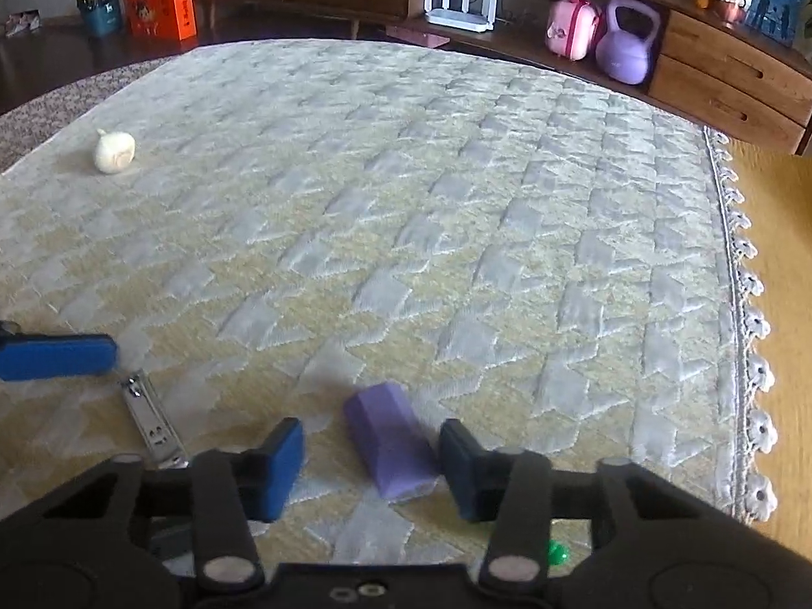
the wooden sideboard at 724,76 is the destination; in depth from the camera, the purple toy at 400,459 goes farther
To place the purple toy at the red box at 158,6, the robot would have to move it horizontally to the left in the image.
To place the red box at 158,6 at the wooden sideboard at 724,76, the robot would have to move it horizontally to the right in the image.
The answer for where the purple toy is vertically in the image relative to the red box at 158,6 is down.
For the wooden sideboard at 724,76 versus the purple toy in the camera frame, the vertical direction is up.
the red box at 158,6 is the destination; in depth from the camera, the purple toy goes farther
